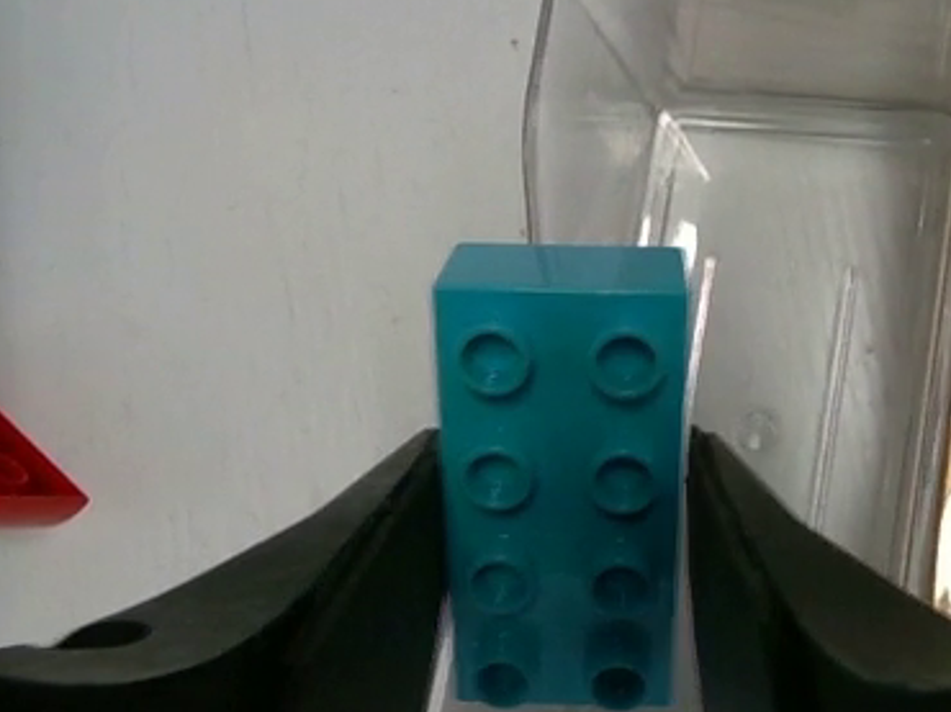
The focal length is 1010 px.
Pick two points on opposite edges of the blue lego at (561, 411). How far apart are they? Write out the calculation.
Physical size ≈ 6.6 cm
Edge pixels: (561, 245), (561, 703)
Size in pixels = 703 - 245 = 458 px
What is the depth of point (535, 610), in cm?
14.2
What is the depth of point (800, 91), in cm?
23.0
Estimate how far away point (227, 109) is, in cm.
27.1
